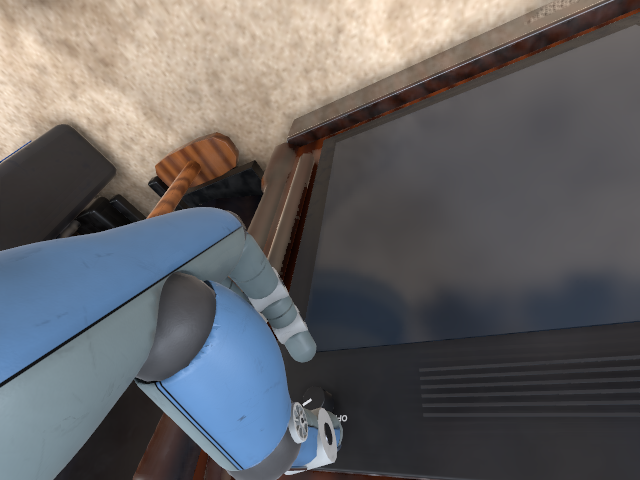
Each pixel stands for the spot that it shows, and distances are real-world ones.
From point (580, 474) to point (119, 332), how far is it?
10.30 inches

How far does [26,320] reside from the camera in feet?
0.214

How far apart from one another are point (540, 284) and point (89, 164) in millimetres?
1087

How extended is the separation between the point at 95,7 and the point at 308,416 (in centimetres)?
91.2

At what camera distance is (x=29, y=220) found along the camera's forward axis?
740mm

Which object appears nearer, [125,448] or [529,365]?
[529,365]

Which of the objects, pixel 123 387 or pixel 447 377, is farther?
pixel 447 377

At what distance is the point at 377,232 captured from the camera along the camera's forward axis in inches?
15.93

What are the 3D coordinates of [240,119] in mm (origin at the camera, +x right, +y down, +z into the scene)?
(-208, -315, 818)

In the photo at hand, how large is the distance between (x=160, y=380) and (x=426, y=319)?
0.243 m

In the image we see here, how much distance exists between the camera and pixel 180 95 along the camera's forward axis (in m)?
0.790

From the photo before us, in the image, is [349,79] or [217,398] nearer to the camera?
[217,398]

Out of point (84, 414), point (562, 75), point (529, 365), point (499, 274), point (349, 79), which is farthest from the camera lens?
point (349, 79)

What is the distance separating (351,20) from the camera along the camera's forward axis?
631 millimetres

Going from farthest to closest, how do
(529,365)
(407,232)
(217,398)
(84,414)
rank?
1. (407,232)
2. (529,365)
3. (217,398)
4. (84,414)

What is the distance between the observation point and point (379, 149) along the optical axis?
0.539 metres

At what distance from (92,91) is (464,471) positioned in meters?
1.064

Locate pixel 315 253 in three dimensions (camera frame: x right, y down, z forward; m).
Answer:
(-0.006, 0.019, 0.437)

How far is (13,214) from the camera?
71.6cm

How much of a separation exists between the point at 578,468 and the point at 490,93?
1.623 ft

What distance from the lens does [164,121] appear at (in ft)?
2.788

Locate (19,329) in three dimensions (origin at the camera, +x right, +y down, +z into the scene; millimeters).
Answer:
(-61, 18, 63)

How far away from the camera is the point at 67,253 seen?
0.085 m
